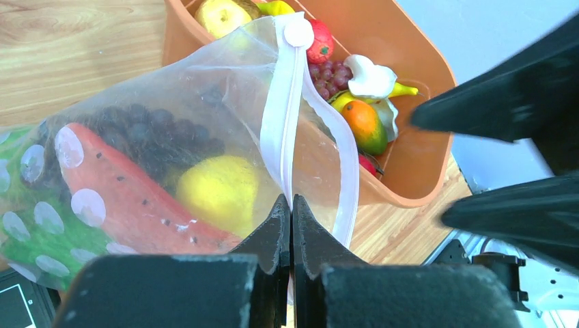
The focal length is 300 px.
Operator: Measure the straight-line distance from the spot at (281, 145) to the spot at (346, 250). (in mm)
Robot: 60 millimeters.
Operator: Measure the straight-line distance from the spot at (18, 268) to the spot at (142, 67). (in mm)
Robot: 258 millimeters.
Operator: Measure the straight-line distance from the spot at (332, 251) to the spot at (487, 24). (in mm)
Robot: 715 millimeters.
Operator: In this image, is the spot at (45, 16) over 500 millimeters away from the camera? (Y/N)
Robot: N.
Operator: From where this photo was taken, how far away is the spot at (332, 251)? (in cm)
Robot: 8.1 centimeters.
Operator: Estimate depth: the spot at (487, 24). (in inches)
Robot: 23.5 inches.
